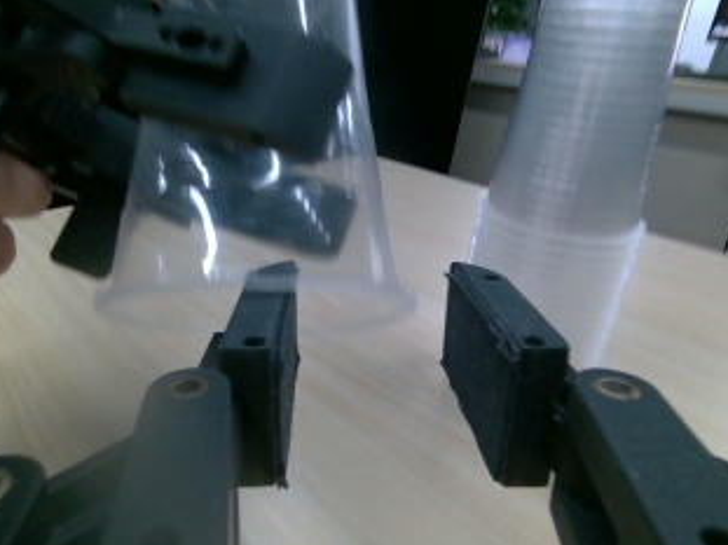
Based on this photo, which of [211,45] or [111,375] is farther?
[111,375]

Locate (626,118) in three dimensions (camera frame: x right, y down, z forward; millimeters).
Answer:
(96, -57, 193)

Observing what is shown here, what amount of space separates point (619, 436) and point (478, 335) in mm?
30

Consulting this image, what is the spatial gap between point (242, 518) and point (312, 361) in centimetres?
10.0

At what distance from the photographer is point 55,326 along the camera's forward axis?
27.4 centimetres

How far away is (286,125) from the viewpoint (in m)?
0.089

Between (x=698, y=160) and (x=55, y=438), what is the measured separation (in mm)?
1532

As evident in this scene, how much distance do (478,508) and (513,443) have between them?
0.131 meters

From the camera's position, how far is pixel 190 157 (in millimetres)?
96

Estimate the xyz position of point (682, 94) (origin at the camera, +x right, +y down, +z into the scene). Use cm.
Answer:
(78.4, -44.0, 130.5)

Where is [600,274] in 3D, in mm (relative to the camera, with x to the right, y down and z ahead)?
(96, 1, 214)

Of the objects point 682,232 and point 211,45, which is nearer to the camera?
point 211,45

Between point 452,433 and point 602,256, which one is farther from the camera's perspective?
point 452,433

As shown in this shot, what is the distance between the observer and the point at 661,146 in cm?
138.1

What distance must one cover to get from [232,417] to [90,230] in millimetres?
124

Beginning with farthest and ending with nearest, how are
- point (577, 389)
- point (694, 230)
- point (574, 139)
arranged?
point (694, 230), point (574, 139), point (577, 389)

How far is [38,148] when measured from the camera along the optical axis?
0.140m

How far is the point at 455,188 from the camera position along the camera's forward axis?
598 mm

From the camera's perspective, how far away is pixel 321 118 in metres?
0.094

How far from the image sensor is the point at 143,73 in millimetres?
92

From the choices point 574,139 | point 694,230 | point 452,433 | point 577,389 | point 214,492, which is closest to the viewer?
point 214,492

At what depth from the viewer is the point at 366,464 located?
0.209 meters

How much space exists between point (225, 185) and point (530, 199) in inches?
6.01
